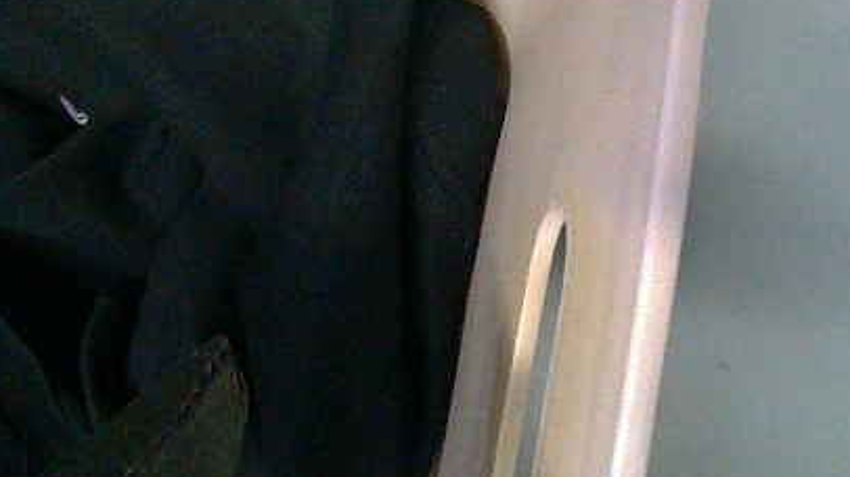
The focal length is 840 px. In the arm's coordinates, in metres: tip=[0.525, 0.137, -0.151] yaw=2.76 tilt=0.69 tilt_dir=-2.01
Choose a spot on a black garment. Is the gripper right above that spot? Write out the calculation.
Black garment: pixel (218, 122)
Where the gripper would land: (563, 352)
Error right in the image ≈ -0.072 m
Error up in the image ≈ 0.048 m
Image right, in the arm's axes = (cos(yaw), sin(yaw)) = (cos(2.76), sin(2.76)) = (-0.928, 0.372)
Image up, in the arm's axes = (-sin(yaw), cos(yaw)) = (-0.372, -0.928)
Move = error right * image right + error up * image up = -0.072 * (-0.928, 0.372) + 0.048 * (-0.372, -0.928) = (0.049, -0.071) m
Goal = tip + move = (0.525, 0.137) + (0.049, -0.071) = (0.574, 0.066) m
Length of the move = sqrt(0.049^2 + (-0.071)^2) = 0.086 m
Lined up (within 0.02 m)? 0.086 >= 0.02, so no
